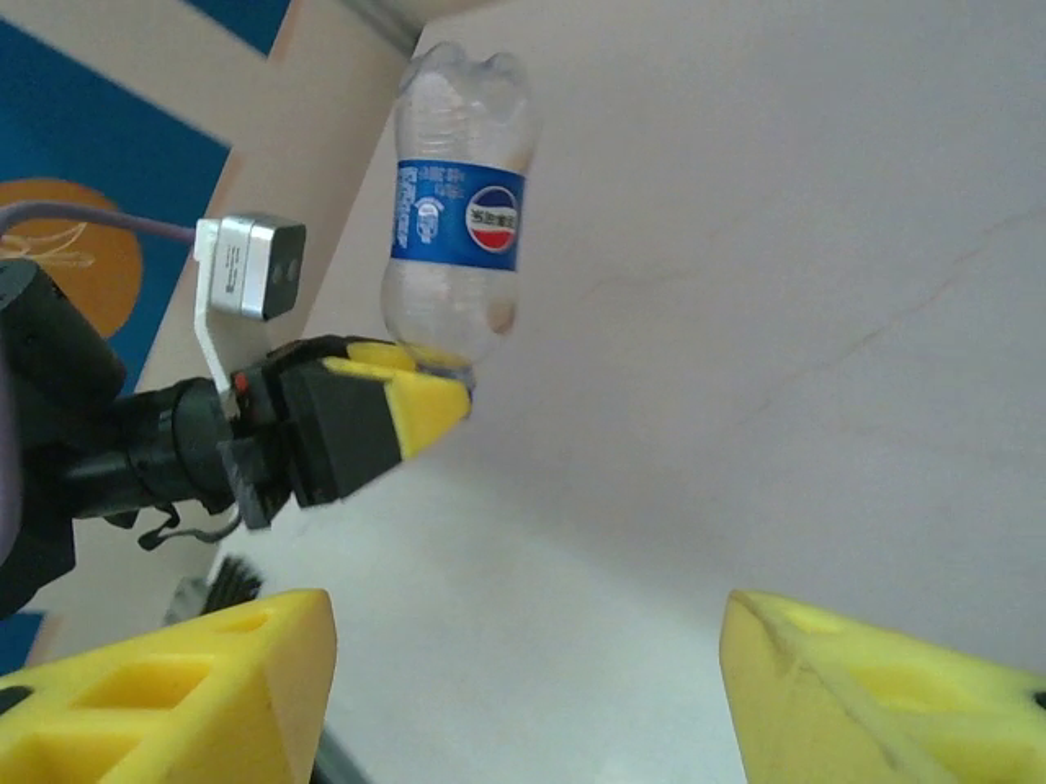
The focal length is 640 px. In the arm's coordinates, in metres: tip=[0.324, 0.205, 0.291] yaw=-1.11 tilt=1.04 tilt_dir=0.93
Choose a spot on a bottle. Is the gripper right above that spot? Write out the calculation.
Bottle: at (466, 118)
Where the gripper would land: (895, 655)
Offset right in the picture ≈ -0.075 m
Offset up in the picture ≈ 0.193 m
Picture right, in the arm's axes = (cos(yaw), sin(yaw)) = (cos(-1.11), sin(-1.11)) = (0.445, -0.896)
Picture up, in the arm's axes = (-sin(yaw), cos(yaw)) = (0.896, 0.445)
Move = offset right × picture right + offset up × picture up = -0.075 × (0.445, -0.896) + 0.193 × (0.896, 0.445) = (0.140, 0.153) m
Goal = tip + move = (0.324, 0.205) + (0.140, 0.153) = (0.464, 0.358) m
Distance to move = √(0.140² + 0.153²) = 0.207 m
Lined up (within 0.02 m)? 0.207 ≥ 0.02, so no
